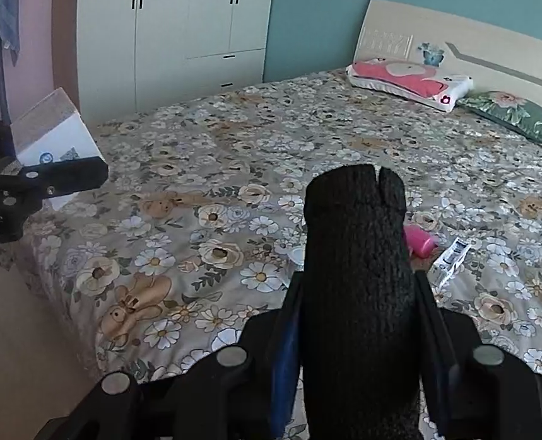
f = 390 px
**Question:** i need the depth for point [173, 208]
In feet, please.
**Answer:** around 2.9 feet

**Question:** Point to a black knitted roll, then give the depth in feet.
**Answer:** [359, 314], 0.3 feet

